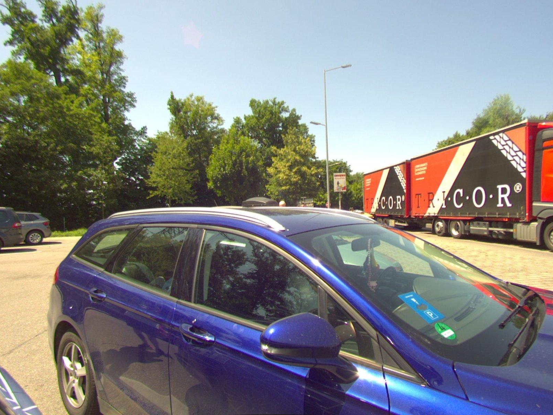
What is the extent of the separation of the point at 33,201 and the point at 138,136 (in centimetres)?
1846

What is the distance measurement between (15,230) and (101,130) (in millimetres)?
20541

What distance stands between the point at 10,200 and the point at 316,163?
22759mm

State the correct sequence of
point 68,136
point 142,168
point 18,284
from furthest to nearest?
point 142,168
point 68,136
point 18,284

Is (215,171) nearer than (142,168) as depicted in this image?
Yes

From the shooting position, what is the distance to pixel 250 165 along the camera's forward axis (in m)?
34.9

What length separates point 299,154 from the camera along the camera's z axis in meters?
25.2

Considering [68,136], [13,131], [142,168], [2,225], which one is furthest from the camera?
[142,168]

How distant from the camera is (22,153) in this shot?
2444 centimetres

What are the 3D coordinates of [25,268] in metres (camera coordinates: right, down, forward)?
(-6.76, 1.60, 9.24)

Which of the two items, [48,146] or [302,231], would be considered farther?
[48,146]

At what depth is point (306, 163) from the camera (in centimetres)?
2461

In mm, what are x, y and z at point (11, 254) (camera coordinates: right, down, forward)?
(-9756, 1691, 12643)

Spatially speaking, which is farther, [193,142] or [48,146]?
[193,142]

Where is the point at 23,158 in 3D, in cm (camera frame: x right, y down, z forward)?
(-1897, -357, 2572)

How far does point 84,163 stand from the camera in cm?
2655

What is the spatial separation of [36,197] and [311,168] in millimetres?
21567

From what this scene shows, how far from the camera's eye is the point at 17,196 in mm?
25847

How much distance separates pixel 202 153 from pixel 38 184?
25.6 metres

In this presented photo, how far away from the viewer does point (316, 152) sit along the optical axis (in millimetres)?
24169

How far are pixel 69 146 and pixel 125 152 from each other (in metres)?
15.3

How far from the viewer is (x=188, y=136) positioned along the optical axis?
1806 inches

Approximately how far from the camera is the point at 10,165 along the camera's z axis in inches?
977
